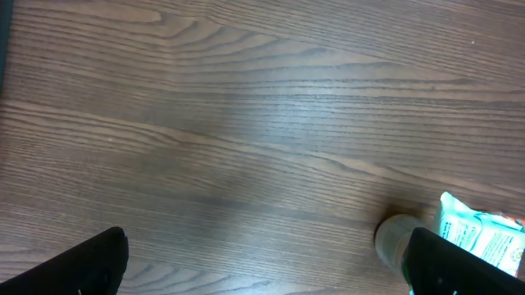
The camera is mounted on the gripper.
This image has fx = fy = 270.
To line the gripper up with the packet near column 487, row 233, it needs to move seven inches to the right.
The along-axis distance from the fingertips to the packet near column 487, row 233 works out to four inches.
